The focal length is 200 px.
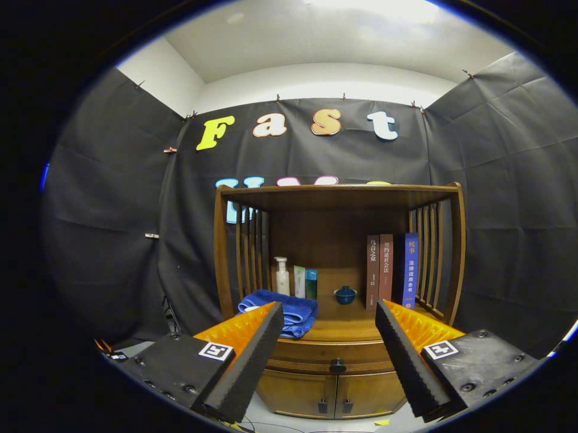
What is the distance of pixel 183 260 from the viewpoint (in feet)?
3.925

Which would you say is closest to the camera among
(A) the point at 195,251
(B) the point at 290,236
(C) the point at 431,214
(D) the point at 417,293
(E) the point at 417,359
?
(E) the point at 417,359

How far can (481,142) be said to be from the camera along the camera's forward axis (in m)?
0.600

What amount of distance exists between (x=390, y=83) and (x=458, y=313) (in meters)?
2.162

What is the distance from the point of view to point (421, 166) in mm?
1035

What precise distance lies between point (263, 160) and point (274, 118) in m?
0.422

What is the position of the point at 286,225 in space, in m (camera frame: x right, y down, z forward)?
(-0.009, 0.041, 0.759)

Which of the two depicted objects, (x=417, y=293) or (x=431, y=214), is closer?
(x=431, y=214)

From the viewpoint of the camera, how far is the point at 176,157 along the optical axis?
1281 mm

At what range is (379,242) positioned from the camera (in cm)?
51.3

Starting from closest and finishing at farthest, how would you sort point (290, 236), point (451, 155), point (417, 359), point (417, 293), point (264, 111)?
point (417, 359) → point (417, 293) → point (290, 236) → point (451, 155) → point (264, 111)

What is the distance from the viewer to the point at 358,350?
31.0 centimetres

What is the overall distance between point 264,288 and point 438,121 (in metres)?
1.633

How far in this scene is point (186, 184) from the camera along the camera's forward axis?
125.4 cm

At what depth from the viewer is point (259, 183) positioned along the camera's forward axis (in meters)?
1.210

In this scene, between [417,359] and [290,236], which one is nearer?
[417,359]

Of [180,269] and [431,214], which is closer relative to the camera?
[431,214]

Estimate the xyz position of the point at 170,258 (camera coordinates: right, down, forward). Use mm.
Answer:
(-863, 320, 1188)

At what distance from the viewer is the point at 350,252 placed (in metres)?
0.684

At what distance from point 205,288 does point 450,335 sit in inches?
55.06

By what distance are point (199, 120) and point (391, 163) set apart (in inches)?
61.42

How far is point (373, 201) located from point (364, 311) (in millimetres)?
373

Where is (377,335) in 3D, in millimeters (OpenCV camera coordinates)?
(184, 312, 336)
